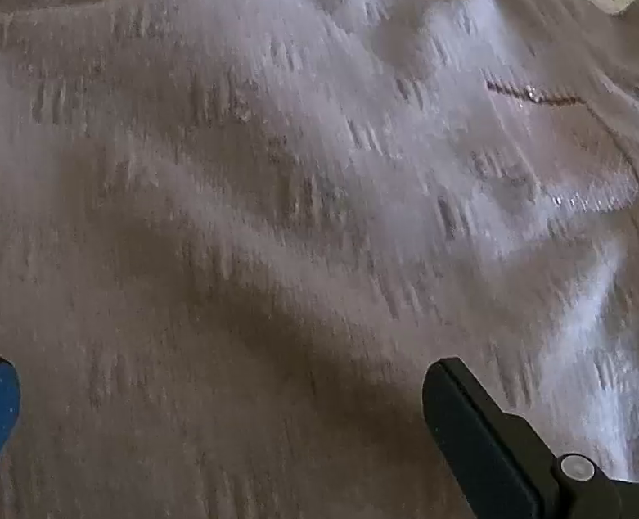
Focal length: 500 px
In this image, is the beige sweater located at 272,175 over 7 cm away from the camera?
yes
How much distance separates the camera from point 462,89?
approx. 24.6 cm
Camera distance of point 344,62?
approx. 22.1 cm
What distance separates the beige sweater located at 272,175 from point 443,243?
approx. 6.7 cm
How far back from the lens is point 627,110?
approx. 27.3 cm
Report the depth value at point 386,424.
approx. 14.0 cm
